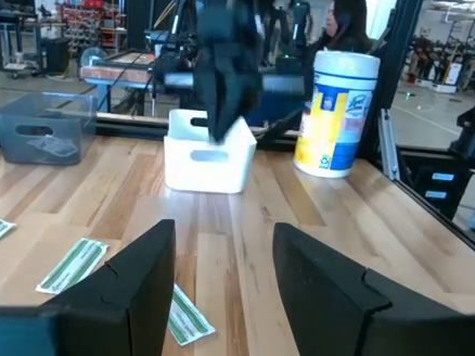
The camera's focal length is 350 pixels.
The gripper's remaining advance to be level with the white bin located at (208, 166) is 40 centimeters.
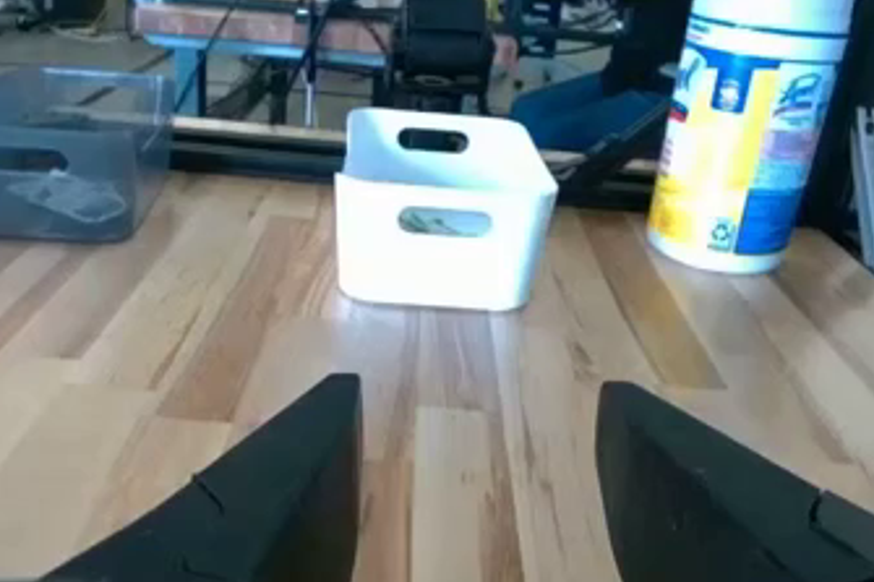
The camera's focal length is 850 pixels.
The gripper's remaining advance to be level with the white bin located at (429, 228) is 41 centimeters.
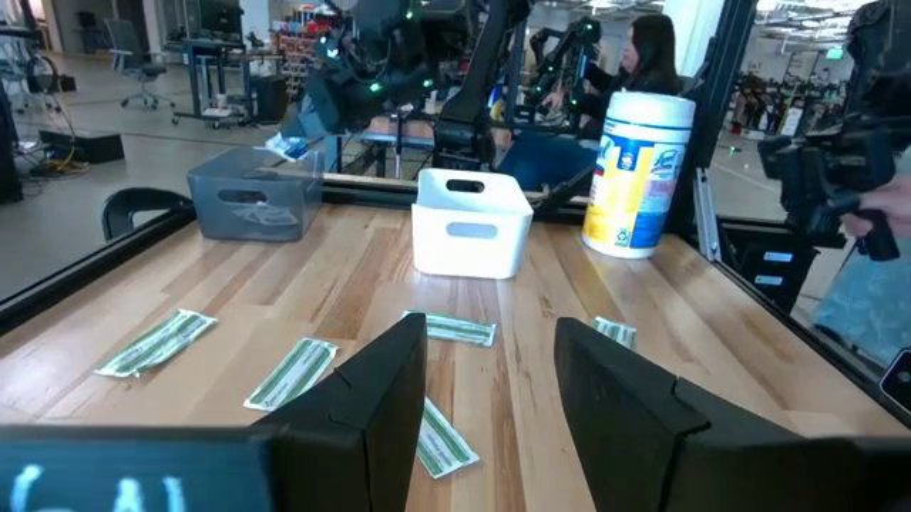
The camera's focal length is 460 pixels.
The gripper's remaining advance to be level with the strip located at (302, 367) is 22 centimeters.
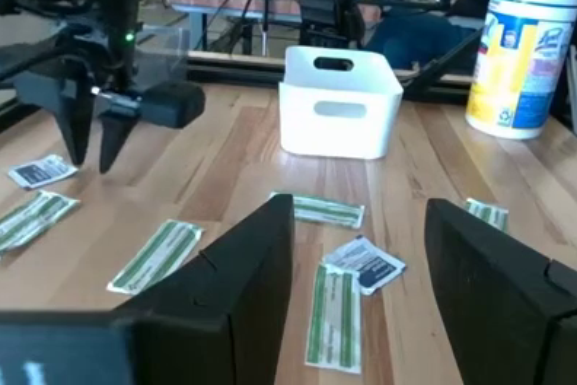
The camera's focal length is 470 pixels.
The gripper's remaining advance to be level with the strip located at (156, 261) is 21 centimeters.
